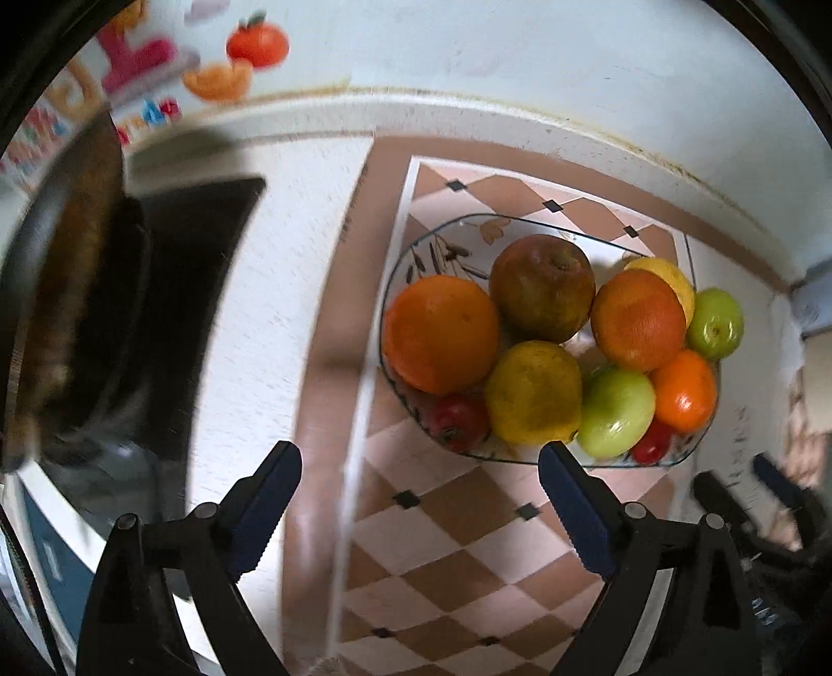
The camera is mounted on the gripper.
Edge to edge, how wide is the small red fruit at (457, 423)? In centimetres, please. 3.1
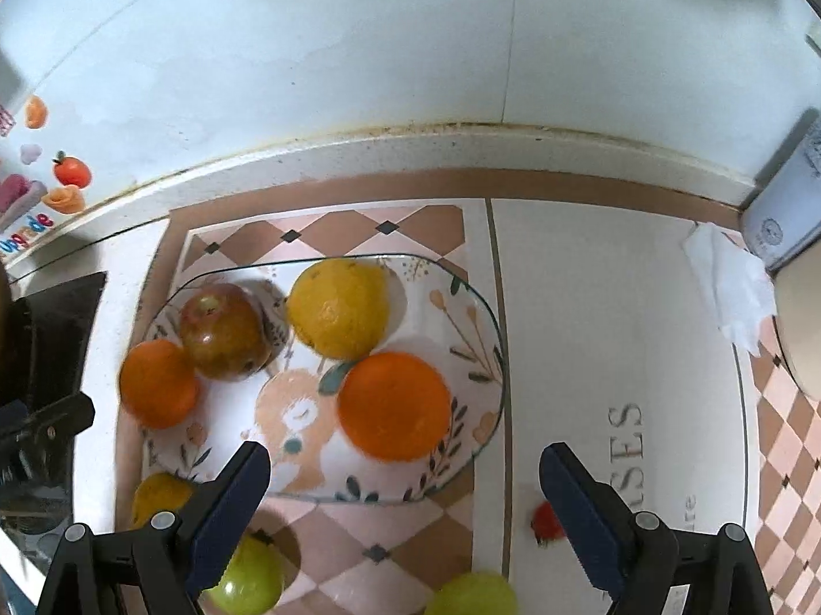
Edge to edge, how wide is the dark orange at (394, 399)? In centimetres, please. 5.8
